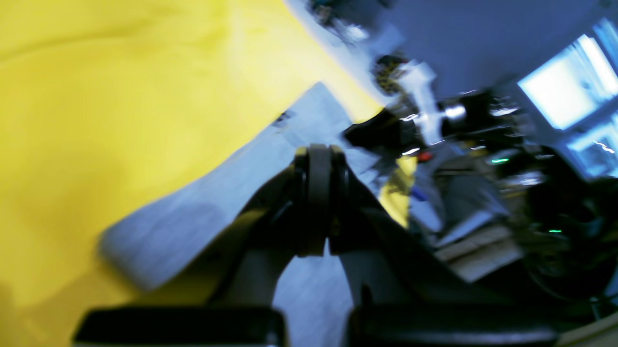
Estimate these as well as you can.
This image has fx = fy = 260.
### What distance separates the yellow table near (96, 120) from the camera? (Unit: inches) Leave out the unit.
7.3

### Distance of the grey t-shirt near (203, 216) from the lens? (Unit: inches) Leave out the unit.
7.7

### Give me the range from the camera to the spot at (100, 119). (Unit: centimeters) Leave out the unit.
18.7

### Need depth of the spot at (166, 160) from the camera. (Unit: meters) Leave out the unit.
0.203

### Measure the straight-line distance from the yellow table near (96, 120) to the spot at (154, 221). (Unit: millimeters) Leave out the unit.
86

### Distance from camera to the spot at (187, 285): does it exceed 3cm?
yep

